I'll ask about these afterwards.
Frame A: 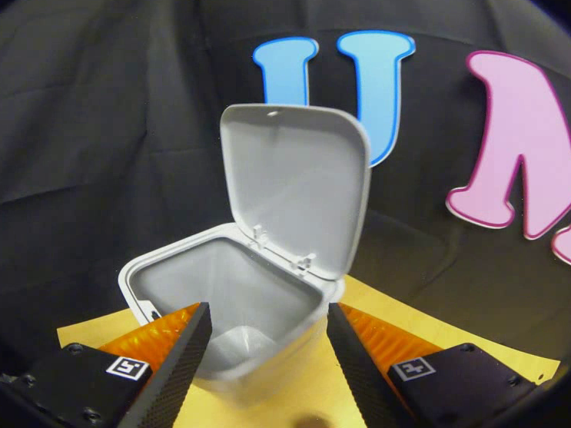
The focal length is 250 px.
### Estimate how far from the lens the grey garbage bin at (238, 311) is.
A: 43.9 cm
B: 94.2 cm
A

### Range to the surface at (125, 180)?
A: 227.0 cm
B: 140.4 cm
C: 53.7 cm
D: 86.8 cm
C

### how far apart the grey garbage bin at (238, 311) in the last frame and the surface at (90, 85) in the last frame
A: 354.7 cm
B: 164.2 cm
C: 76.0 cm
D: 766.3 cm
C

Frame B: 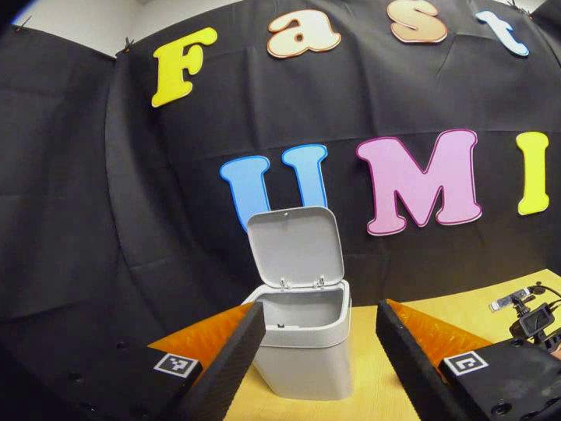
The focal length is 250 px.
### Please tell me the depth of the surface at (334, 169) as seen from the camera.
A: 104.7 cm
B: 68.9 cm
B

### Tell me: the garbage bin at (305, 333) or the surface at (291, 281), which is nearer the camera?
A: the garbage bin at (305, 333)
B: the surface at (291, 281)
A

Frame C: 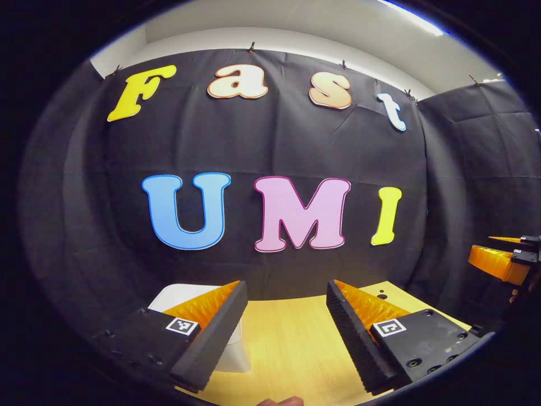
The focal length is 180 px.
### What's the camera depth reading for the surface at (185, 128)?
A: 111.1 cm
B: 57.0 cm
B

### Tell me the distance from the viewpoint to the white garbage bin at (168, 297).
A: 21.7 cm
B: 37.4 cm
B

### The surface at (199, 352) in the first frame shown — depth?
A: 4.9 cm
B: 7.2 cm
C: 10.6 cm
C

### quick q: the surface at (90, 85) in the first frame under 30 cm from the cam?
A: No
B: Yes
A

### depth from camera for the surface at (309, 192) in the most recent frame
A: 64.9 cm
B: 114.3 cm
A

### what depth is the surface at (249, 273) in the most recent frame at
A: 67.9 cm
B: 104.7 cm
A

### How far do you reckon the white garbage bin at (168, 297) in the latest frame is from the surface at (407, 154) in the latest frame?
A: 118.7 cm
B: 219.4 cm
A

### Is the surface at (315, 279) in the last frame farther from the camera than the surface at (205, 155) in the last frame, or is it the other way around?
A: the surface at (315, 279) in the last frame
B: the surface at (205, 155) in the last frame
A

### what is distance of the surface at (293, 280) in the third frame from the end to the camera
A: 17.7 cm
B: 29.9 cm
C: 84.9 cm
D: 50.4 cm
B

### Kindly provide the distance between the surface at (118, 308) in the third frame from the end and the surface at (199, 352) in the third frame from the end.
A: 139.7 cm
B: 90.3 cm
B

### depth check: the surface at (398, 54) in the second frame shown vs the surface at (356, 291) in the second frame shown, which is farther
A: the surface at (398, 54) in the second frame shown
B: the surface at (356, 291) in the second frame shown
B

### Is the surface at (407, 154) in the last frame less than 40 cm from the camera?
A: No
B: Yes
A

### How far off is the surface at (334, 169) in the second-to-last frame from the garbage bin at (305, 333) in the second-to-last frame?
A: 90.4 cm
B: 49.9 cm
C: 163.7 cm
B

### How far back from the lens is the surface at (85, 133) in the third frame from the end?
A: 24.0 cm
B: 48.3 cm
B

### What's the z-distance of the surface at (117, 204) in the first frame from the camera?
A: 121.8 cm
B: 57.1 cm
B

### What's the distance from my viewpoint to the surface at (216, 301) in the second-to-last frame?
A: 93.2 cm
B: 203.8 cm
A

